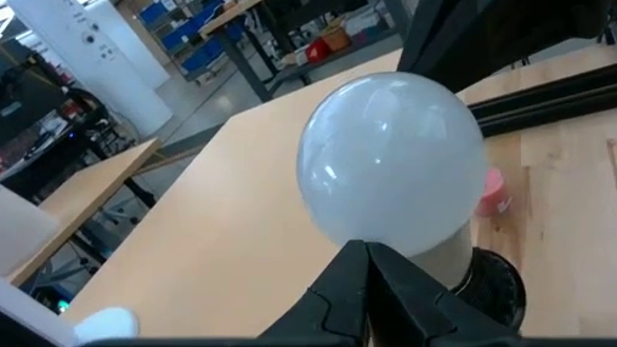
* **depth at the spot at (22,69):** 206.2 cm
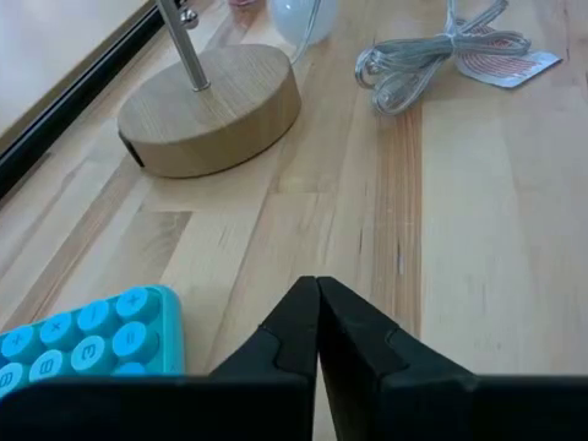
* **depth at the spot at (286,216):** 22.8 cm
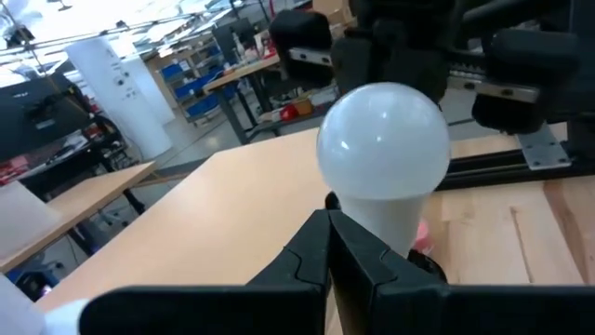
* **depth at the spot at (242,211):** 74.2 cm
